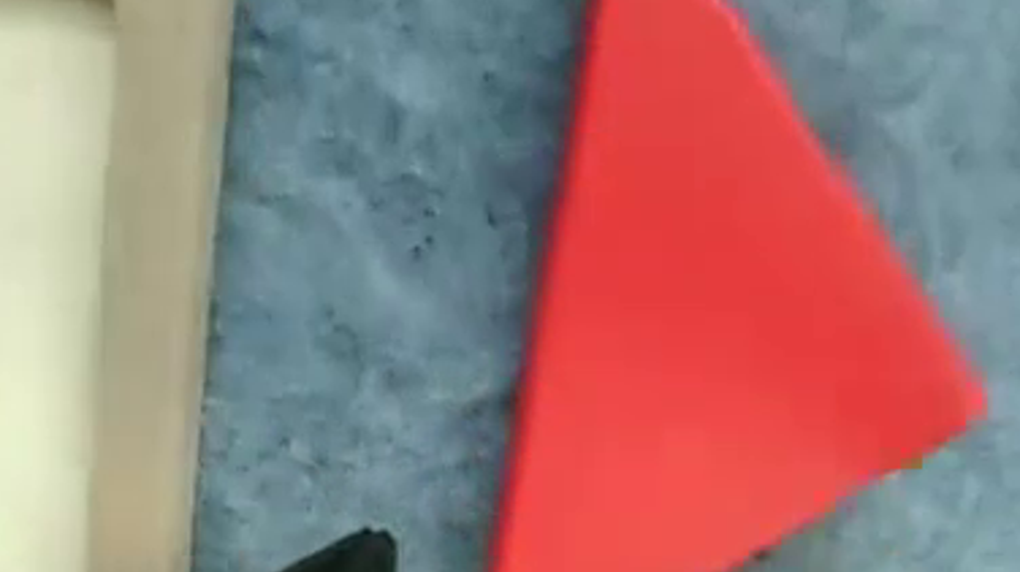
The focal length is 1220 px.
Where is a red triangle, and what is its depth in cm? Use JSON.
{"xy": [744, 359], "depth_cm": 12.9}
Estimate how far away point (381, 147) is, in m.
0.13
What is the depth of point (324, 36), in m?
0.12
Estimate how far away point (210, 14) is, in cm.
11.7
